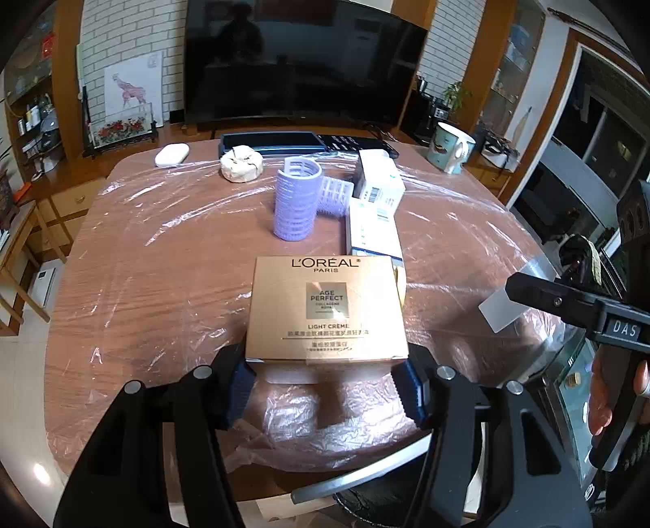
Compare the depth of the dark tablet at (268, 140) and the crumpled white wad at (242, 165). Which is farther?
the dark tablet
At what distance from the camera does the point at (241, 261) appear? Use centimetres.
Roughly 20.8 cm from the viewpoint.
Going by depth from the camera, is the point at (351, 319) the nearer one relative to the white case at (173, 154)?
Yes.
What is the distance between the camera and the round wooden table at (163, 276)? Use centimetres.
Roughly 18.2 cm from the viewpoint.
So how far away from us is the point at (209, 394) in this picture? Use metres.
Somewhere near 0.067 m.
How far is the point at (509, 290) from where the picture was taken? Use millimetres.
The camera is 125 mm from the point at (509, 290).
